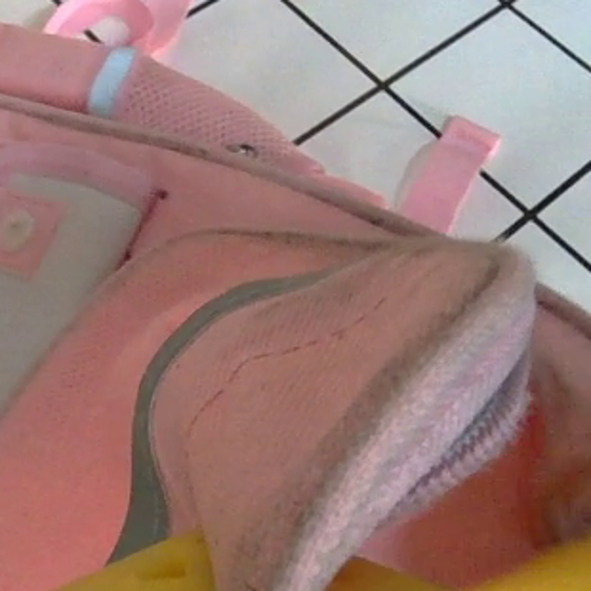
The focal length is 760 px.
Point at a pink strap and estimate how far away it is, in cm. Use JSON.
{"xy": [439, 178], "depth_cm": 36.6}
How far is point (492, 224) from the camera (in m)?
0.357
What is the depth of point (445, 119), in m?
0.383
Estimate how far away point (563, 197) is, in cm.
36.5
